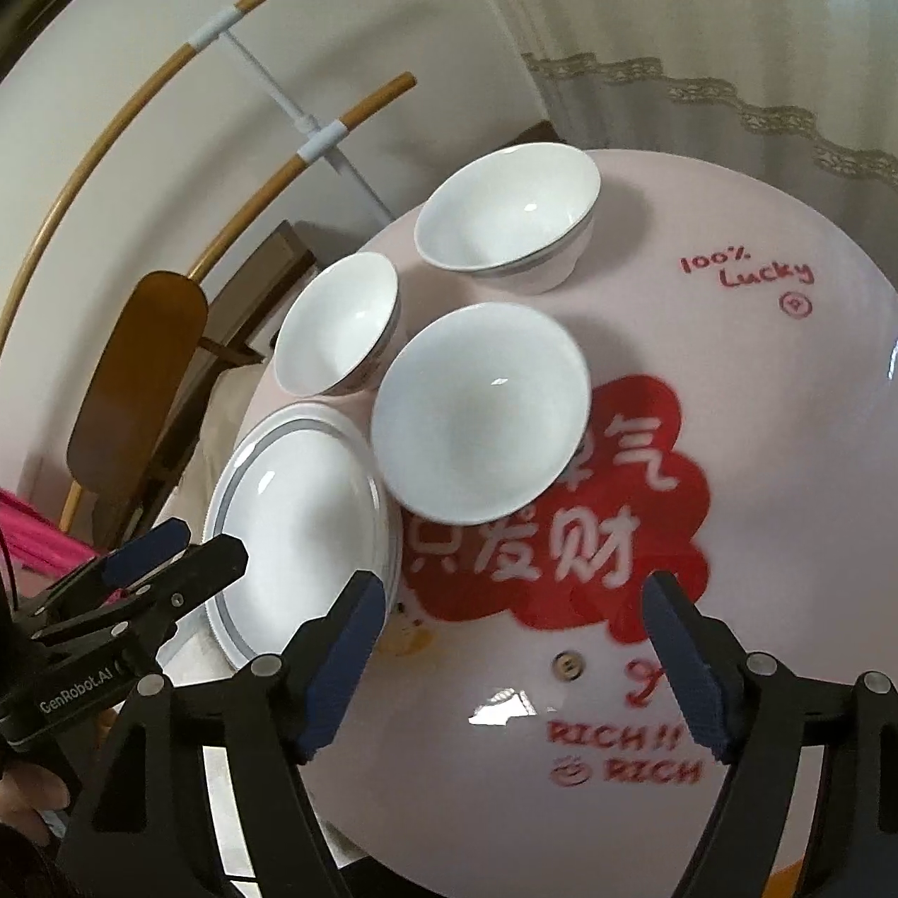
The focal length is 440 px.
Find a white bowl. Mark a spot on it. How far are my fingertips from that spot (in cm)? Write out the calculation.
Where the fingertips would meet: at (514, 579), depth ≈ 12.9 cm
White bowl: at (481, 410), depth ≈ 26.4 cm
Forward = object depth - fingertip depth = 26.4 - 12.9 = 13.5 cm
Right of the fingertips ≈ -1.9 cm
Down from the fingertips ≈ -6.6 cm
Straight-line distance = √(forward² + right² + down²) = √(13.5² + (-1.9)² + (-6.6)²) = 15.1 cm
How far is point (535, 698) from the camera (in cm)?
21.4
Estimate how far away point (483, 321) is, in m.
0.241
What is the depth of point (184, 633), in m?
0.661
